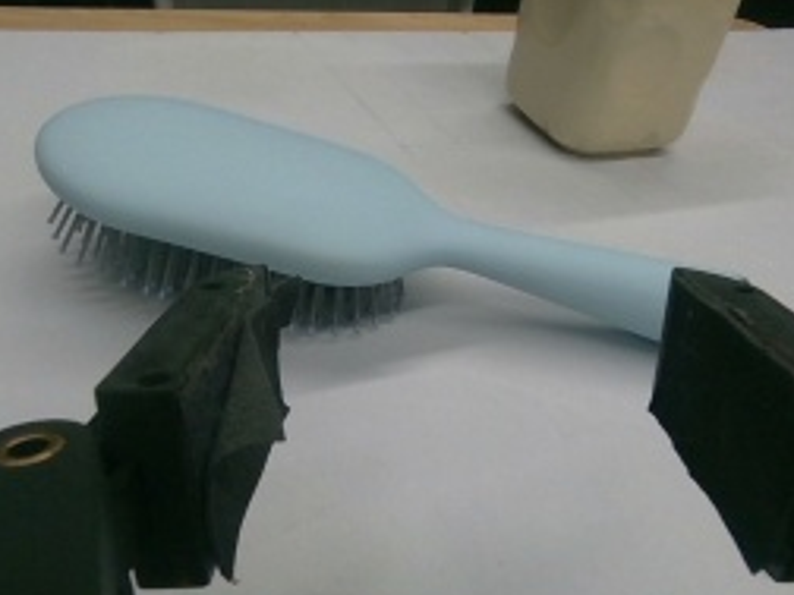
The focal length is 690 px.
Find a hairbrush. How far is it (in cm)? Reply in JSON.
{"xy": [304, 206], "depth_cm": 19.9}
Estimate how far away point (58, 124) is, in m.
0.192
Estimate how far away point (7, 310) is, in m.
0.204
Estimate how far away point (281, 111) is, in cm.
33.2
